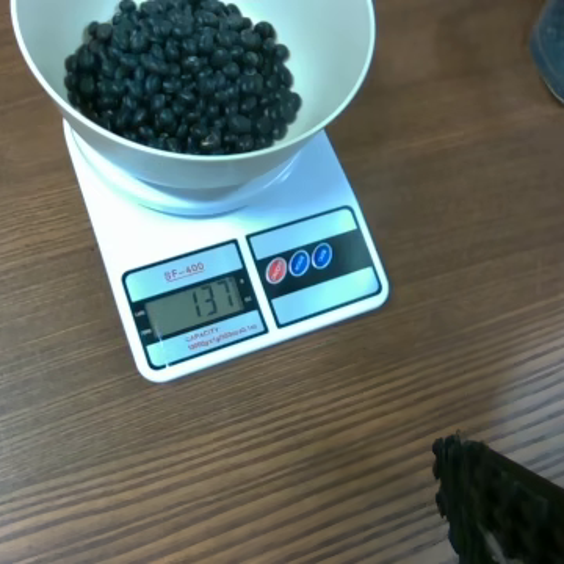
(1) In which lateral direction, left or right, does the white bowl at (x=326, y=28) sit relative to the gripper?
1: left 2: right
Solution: 2: right
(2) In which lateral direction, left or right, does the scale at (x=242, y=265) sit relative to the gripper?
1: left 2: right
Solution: 2: right
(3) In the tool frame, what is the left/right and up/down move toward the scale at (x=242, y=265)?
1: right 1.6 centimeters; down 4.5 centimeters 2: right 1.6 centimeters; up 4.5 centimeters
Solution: 1: right 1.6 centimeters; down 4.5 centimeters
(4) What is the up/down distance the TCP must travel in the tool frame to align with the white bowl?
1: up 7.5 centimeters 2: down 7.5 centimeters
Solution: 1: up 7.5 centimeters
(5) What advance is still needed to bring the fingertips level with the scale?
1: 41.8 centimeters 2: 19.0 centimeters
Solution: 2: 19.0 centimeters
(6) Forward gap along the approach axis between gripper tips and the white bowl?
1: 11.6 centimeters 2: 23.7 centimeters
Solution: 2: 23.7 centimeters
